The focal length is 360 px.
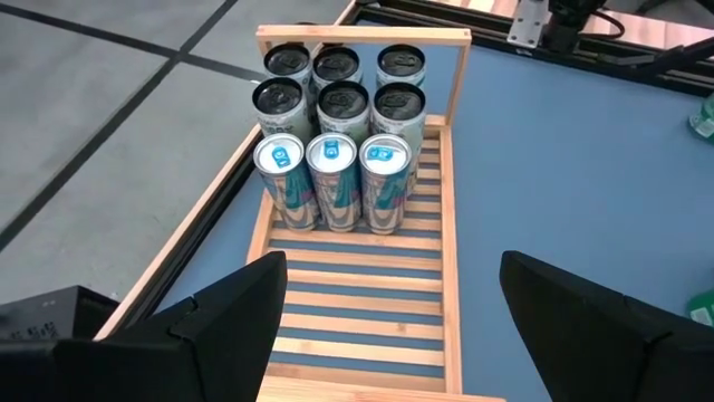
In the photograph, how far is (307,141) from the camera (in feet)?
1.35

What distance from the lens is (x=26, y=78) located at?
6.543ft

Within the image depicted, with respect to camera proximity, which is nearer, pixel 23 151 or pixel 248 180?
pixel 248 180

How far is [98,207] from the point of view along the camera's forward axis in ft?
5.06

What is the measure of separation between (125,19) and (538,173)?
266.9 cm

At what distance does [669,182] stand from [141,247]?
5.313 ft

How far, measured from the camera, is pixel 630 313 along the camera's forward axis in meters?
0.07

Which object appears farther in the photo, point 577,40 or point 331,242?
point 577,40

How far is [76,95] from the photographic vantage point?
190.5 cm

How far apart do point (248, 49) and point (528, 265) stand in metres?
2.22

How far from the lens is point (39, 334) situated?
2.289ft

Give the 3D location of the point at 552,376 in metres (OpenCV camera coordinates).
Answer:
(0.045, 0.040, 0.083)

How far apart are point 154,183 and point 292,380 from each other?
5.299ft

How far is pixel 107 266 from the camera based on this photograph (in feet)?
4.59

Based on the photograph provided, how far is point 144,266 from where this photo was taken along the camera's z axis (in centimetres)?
138.9

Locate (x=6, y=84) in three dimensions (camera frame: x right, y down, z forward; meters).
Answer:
(-1.956, -0.659, 1.976)

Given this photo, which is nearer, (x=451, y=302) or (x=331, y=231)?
(x=451, y=302)
